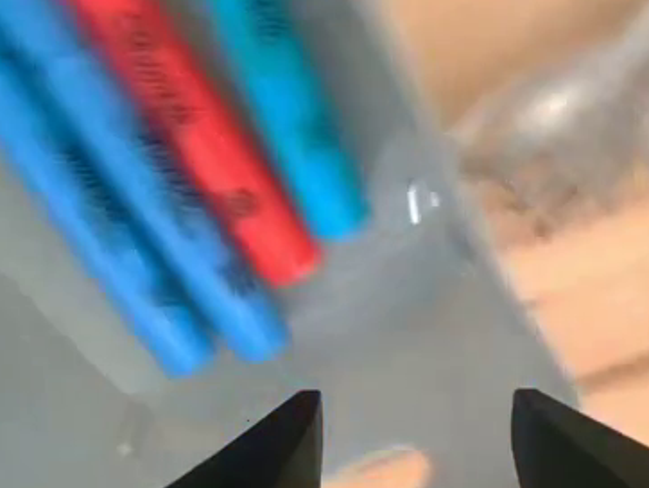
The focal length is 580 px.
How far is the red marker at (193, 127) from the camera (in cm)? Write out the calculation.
True size ≈ 1.8 cm
Endpoints: (166, 146), (226, 106)
Size in pixels = √((226 − 166)² + (146 − 106)²) = 72 px
Depth = focal length × true size / size in pixels = 580 × 1.8 / 72 = 14.5 cm
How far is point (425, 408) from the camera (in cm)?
21.3
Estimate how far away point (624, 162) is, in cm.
16.5
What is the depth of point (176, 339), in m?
0.176
